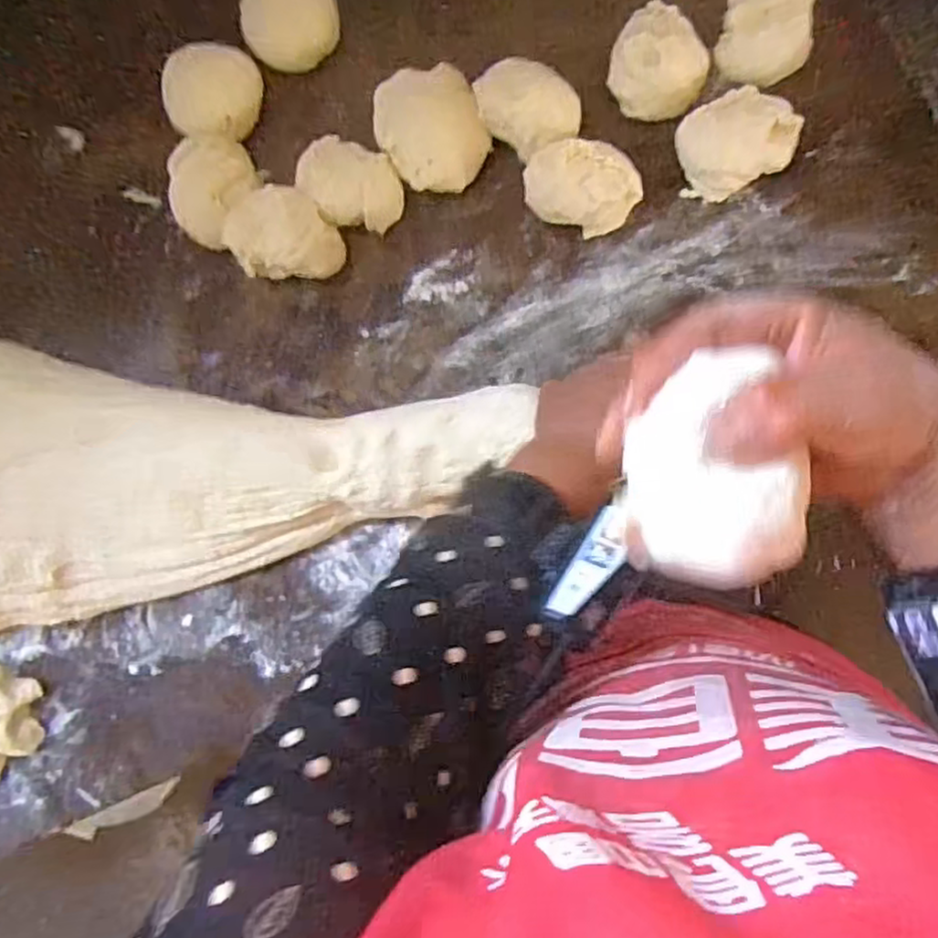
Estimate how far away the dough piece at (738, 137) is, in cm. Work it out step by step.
Edges: (684, 178), (803, 118)
Real size ~ 10.1 cm
Size in pixels = sqrt((803 - 684)**2 + (178 - 118)**2) = 133 px
Focal length ~ 700 px
Depth = focal length * real size / size in pixels = 700 * 10.1 / 133 = 53.2 cm
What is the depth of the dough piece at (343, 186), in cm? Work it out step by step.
Edges: (294, 185), (403, 185)
Real size ~ 8.4 cm
Size in pixels = 403 - 294 = 109 px
Depth = focal length * real size / size in pixels = 700 * 8.4 / 109 = 53.9 cm
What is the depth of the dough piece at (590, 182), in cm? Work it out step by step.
Edges: (523, 188), (643, 188)
Real size ~ 9.0 cm
Size in pixels = 643 - 523 = 120 px
Depth = focal length * real size / size in pixels = 700 * 9.0 / 120 = 52.5 cm
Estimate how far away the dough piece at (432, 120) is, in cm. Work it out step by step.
Edges: (439, 63), (438, 195)
Real size ~ 10.2 cm
Size in pixels = sqrt((439 - 438)**2 + (195 - 63)**2) = 132 px
Depth = focal length * real size / size in pixels = 700 * 10.2 / 132 = 54.1 cm
